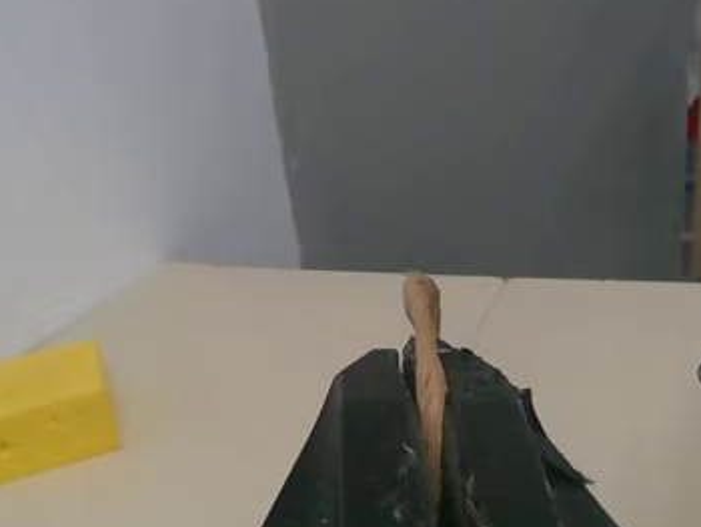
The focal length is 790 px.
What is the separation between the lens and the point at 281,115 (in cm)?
104.5

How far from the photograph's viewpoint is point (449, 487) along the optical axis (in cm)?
6.7

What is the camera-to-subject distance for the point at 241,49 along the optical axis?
97.1 centimetres

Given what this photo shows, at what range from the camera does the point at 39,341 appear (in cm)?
72.8

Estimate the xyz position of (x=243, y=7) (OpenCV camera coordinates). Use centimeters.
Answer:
(-12.7, -30.4, 96.6)

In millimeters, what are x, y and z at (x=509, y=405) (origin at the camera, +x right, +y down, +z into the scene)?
(15, 14, 75)

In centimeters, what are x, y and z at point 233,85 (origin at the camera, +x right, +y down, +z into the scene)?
(-13.8, -21.0, 95.9)

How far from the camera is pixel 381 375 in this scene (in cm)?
8.0

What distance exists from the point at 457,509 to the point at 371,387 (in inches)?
0.69

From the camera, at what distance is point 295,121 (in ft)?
3.433

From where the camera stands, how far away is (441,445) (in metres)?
0.072

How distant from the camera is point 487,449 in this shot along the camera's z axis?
69 mm

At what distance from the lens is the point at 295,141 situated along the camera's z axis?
3.467ft
